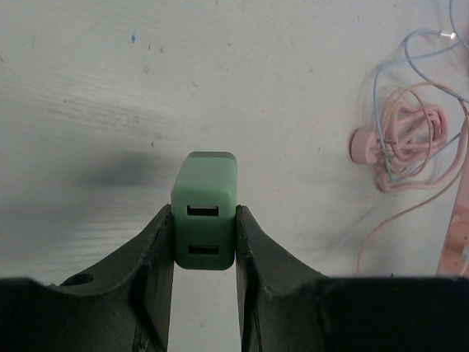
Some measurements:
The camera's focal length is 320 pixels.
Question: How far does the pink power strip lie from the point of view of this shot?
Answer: Its depth is about 243 mm.

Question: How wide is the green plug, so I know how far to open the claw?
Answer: I'd estimate 24 mm.

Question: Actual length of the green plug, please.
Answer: Looks like 52 mm.

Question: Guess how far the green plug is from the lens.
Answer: 120 mm or so.

